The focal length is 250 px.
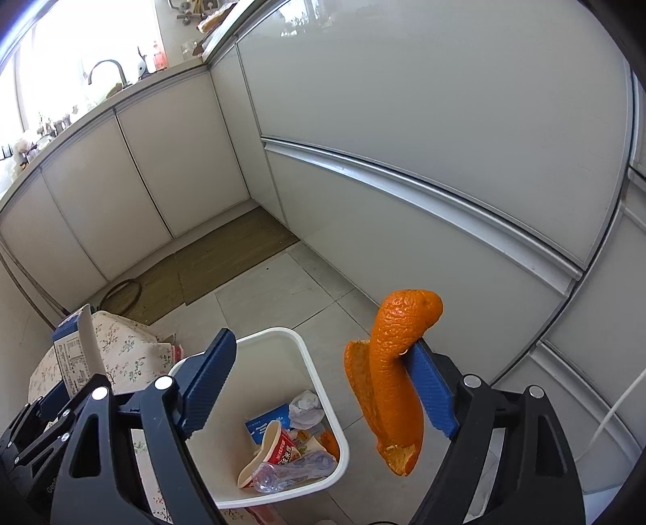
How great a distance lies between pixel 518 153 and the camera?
146 mm

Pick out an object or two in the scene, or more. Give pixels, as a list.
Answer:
- white bin [323,407]

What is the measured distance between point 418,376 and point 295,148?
0.499 m

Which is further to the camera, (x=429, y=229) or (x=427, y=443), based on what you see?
(x=427, y=443)

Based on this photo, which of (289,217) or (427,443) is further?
(289,217)

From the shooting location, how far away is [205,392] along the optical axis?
0.235 feet

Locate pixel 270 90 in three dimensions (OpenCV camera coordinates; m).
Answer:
(-0.103, -0.382, 0.435)

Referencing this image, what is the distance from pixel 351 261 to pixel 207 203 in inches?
29.79

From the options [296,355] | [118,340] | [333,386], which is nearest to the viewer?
[296,355]

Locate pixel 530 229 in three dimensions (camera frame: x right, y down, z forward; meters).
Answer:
(0.199, -0.035, 0.168)

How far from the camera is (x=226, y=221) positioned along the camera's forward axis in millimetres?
1102

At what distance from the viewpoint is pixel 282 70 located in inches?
14.10

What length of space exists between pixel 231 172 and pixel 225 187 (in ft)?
0.234

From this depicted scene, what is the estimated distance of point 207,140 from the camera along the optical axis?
2.766ft

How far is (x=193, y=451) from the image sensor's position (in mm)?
249

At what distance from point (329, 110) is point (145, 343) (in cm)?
51.5

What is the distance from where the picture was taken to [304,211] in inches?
24.90

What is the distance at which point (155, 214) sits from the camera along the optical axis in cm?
87.1
